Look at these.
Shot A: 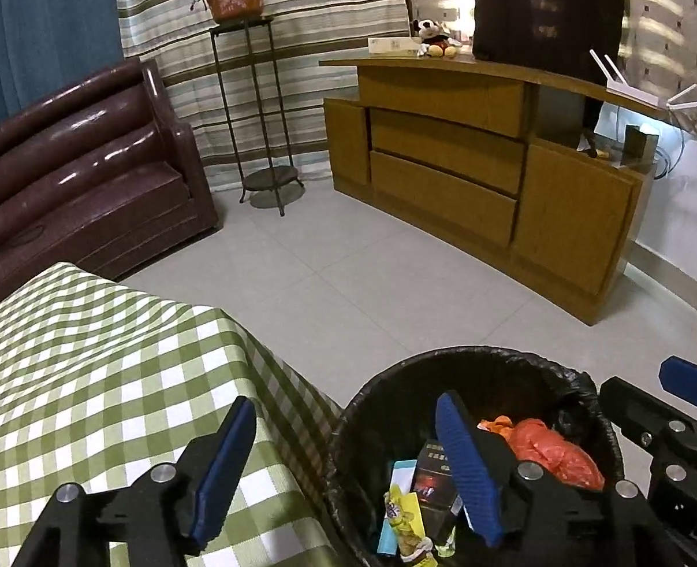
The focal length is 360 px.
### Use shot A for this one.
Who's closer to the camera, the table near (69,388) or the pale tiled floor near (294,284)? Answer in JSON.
{"result": "table"}

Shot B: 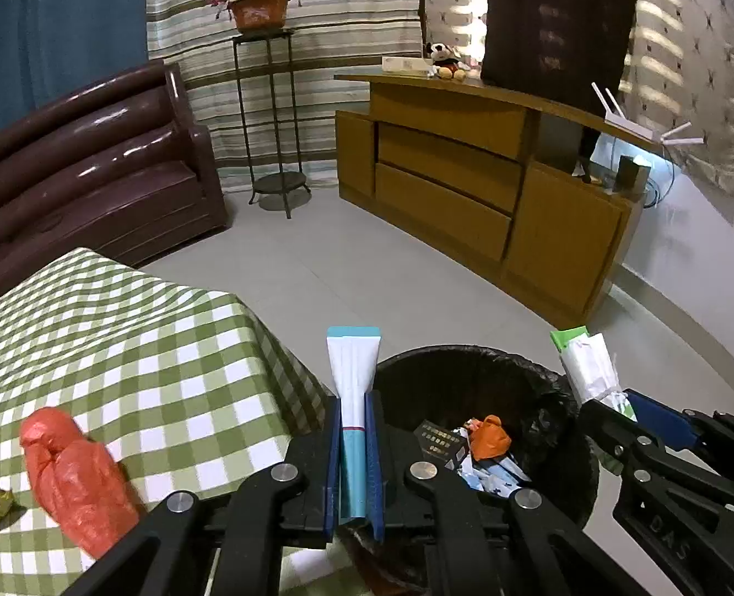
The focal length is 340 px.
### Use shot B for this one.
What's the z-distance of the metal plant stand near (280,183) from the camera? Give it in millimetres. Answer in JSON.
{"result_mm": 1584}

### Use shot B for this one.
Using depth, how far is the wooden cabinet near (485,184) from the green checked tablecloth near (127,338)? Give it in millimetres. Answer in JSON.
{"result_mm": 1067}

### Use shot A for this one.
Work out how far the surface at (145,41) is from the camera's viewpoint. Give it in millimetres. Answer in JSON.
{"result_mm": 1411}

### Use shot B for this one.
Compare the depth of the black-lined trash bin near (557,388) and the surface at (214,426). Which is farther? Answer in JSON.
{"result": "black-lined trash bin near (557,388)"}

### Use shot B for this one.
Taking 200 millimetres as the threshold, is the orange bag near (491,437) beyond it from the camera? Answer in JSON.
{"result": true}

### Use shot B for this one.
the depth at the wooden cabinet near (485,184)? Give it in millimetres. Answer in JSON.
{"result_mm": 1013}

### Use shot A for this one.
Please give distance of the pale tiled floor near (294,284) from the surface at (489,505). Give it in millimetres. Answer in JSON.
{"result_mm": 1181}

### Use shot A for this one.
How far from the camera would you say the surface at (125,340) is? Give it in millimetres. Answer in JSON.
{"result_mm": 232}

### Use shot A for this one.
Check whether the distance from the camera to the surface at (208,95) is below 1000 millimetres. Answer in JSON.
{"result": false}

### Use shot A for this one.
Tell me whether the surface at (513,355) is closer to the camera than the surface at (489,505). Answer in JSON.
{"result": false}

